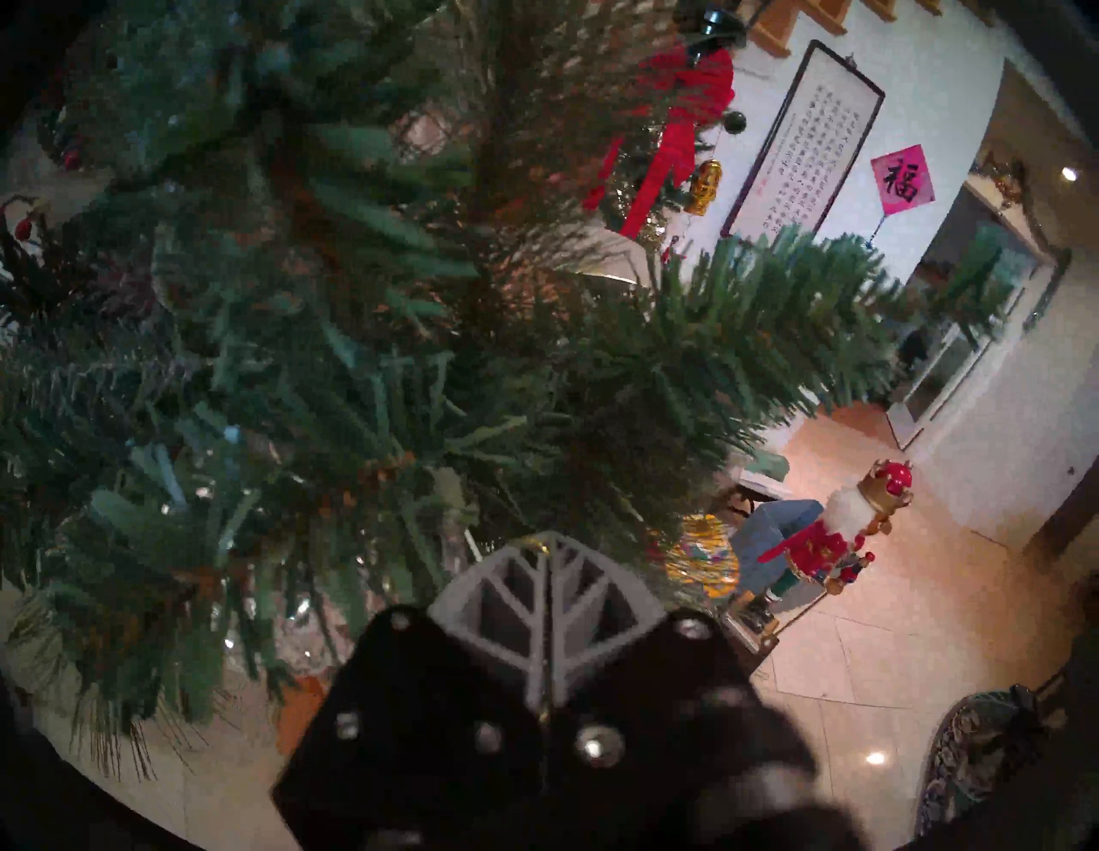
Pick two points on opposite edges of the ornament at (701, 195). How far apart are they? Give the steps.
Actual size ≈ 12.4 cm
Opposite edges: (696, 215), (712, 159)
Apparent size = √((712 - 696)² + (215 - 159)²) = 58 px
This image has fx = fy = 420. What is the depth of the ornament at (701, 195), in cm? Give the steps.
Distance from the camera = focal length · actual size / apparent size = 420 · 12.4 / 58 = 89.8 cm
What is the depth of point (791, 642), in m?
1.499
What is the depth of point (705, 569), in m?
0.499
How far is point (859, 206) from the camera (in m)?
1.288
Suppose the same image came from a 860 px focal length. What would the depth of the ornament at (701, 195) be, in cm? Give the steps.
Distance from the camera = focal length · actual size / apparent size = 860 · 12.4 / 58 = 183.9 cm
